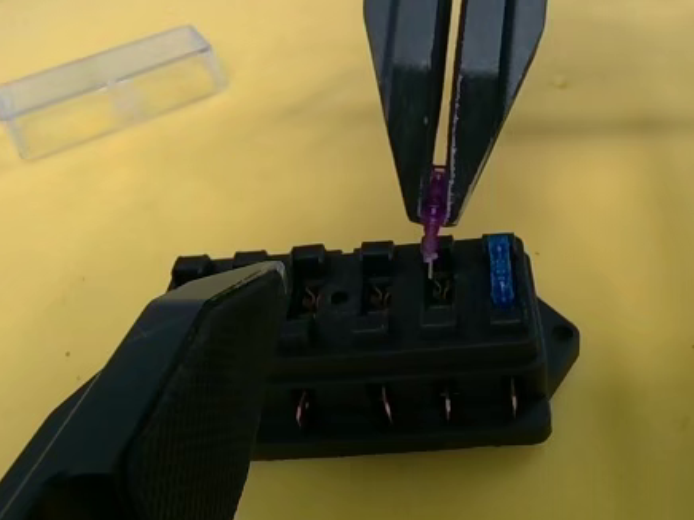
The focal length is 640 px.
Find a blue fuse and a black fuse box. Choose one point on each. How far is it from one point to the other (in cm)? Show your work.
Blue fuse: pixel (500, 267), depth ≈ 14.5 cm
Black fuse box: pixel (401, 358), depth ≈ 13.4 cm
Offset across the image ≈ 2.9 cm
Depth offset = 14.5 − 13.4 = 1.1 cm
Straight-line distance = √(offset across the image² + depth offset²) = √(2.9² + 1.1²) = 3.1 cm
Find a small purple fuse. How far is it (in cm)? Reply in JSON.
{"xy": [433, 207], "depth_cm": 13.0}
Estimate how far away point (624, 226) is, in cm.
19.8
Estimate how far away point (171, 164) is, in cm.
25.3
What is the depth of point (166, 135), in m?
0.270
